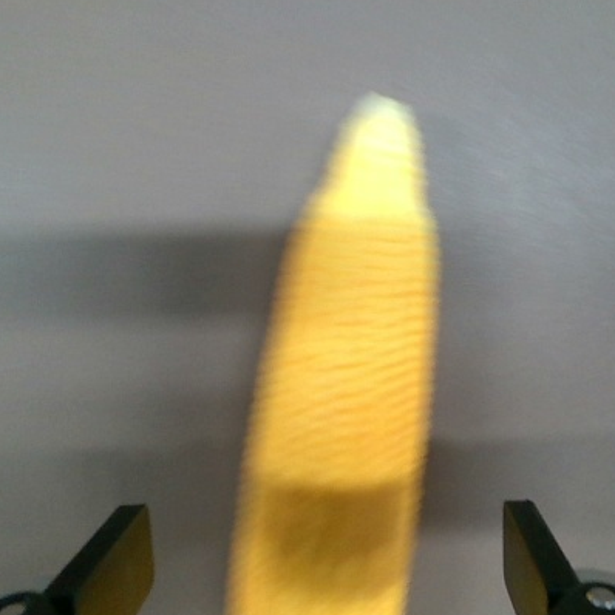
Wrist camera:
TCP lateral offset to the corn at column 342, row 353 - 0.4 cm to the right
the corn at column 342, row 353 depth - 16.7 cm
